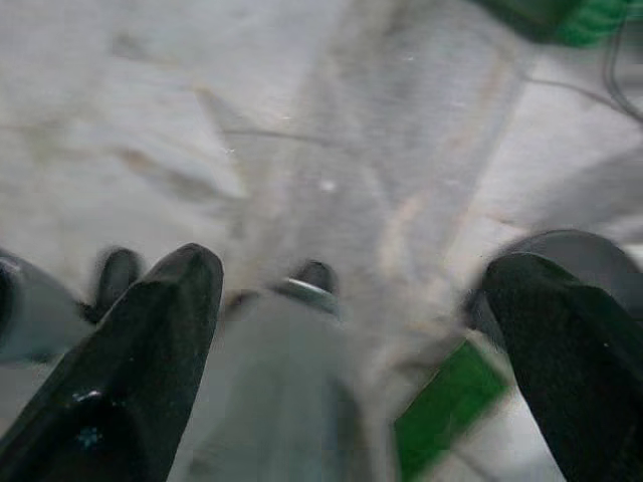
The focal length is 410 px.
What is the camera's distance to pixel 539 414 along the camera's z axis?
0.266ft

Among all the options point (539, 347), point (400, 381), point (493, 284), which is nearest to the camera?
point (539, 347)

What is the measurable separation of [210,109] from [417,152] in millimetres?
337

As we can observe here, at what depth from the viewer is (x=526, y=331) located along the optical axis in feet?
0.277

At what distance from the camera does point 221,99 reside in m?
0.653

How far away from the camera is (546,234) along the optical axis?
61.5 cm

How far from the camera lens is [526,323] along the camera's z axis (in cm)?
8.4

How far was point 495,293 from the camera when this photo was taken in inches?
3.96

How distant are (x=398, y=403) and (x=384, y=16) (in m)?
0.616

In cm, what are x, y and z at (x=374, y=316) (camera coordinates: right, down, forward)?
(8.0, 12.4, 62.8)

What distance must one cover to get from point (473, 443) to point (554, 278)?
486mm

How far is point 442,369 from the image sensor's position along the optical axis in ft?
2.011

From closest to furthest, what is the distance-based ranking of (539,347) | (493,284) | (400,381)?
(539,347) < (493,284) < (400,381)

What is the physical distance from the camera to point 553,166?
0.645 m

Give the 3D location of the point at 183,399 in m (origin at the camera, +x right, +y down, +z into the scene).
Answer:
(-0.025, 0.030, 0.074)

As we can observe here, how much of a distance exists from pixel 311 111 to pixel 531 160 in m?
0.358

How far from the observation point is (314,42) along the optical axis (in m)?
0.660

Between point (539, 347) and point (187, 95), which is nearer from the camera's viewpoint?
point (539, 347)

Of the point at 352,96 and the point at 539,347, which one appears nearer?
the point at 539,347

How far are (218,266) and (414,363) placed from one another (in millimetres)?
581

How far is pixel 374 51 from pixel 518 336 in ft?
2.151

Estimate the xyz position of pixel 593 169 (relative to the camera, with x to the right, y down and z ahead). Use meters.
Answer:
(0.430, -0.107, 0.646)

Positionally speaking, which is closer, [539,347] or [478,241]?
[539,347]
